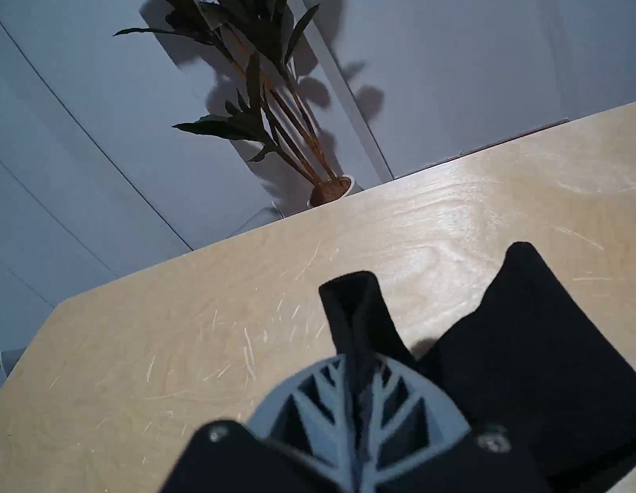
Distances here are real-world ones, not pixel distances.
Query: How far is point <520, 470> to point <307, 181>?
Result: 166.6 cm
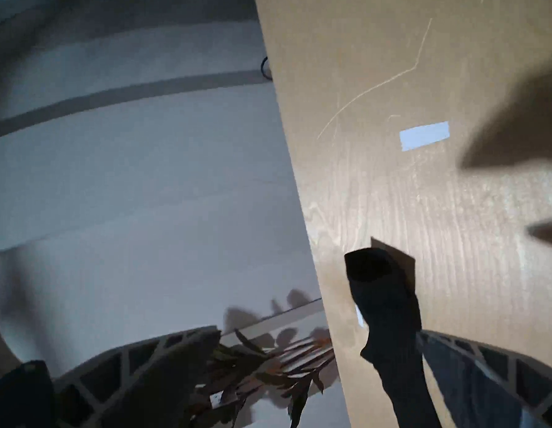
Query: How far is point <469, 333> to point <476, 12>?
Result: 20.3 cm
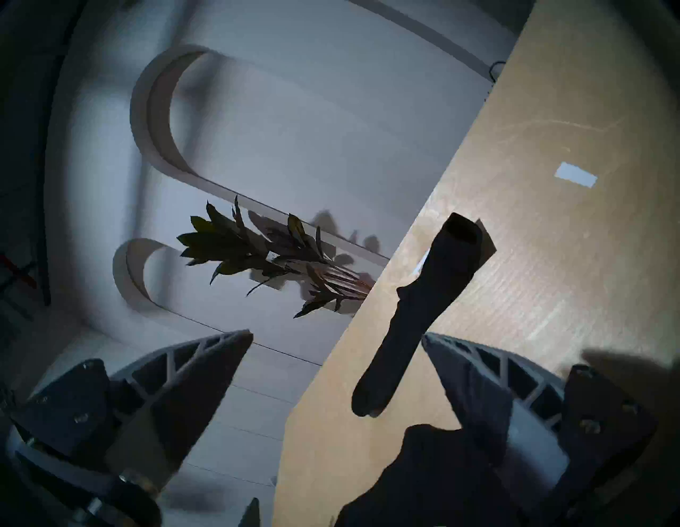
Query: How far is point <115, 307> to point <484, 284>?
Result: 272.9 cm
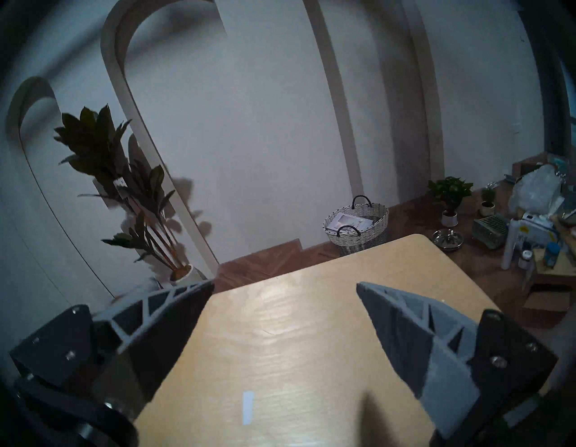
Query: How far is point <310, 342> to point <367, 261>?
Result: 18.7 cm
